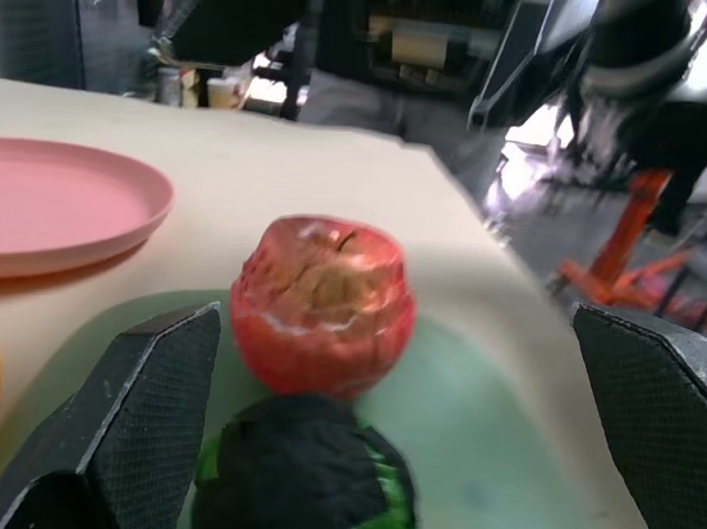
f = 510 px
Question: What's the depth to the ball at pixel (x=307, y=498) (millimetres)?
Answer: 112 mm

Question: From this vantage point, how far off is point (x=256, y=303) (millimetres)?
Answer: 189 mm

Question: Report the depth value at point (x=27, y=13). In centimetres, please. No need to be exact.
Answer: 93 cm

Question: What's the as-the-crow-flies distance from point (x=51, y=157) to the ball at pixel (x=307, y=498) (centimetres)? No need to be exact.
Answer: 39 cm

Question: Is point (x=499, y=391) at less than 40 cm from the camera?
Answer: yes

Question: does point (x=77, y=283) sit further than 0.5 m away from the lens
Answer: no

